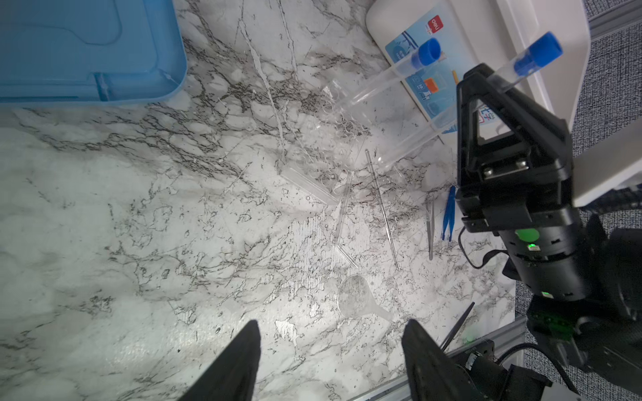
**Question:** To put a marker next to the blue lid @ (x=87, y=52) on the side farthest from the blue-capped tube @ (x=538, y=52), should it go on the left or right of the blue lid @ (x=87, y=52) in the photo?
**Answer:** left

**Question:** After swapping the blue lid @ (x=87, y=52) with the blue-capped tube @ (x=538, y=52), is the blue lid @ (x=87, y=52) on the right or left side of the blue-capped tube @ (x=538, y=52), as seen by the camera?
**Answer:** right

